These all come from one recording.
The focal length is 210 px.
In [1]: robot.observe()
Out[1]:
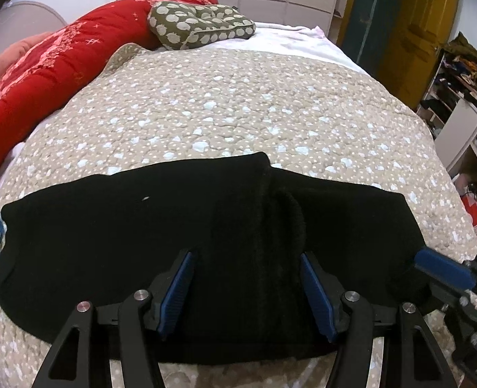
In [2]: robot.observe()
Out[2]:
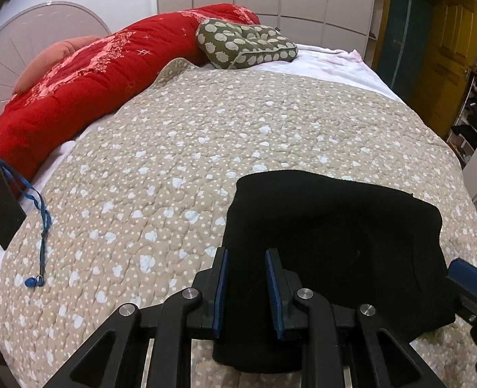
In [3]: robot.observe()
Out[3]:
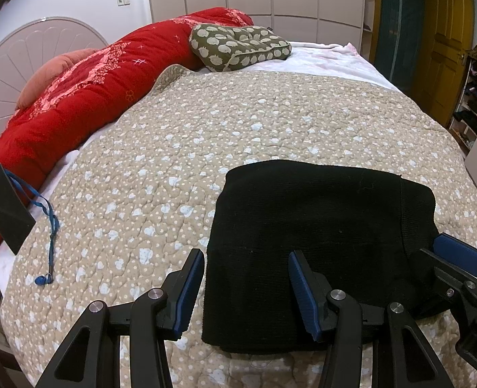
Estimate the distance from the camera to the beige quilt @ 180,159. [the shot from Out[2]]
25.5 cm.

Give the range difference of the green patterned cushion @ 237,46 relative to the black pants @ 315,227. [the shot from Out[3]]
Looks like 40.0 cm.

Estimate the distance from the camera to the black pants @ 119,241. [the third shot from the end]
The camera is 11.7 cm from the black pants @ 119,241.

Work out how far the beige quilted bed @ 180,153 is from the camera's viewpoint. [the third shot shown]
Estimated at 28.2 cm.

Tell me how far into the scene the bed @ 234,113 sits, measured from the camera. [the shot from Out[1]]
I'd estimate 26.0 cm.

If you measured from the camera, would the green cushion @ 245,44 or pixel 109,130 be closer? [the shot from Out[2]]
Pixel 109,130, by the look of it.

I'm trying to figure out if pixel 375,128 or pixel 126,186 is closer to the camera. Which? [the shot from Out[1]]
It's pixel 126,186.

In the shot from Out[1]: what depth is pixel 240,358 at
It's roughly 8.8 cm from the lens.

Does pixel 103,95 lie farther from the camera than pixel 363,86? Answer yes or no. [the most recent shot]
No

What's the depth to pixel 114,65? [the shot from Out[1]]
That's 38.2 cm.

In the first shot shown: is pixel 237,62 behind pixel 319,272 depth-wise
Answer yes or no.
Yes

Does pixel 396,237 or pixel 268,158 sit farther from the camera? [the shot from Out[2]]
My answer is pixel 268,158.

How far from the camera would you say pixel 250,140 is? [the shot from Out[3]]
29.0 cm, roughly.

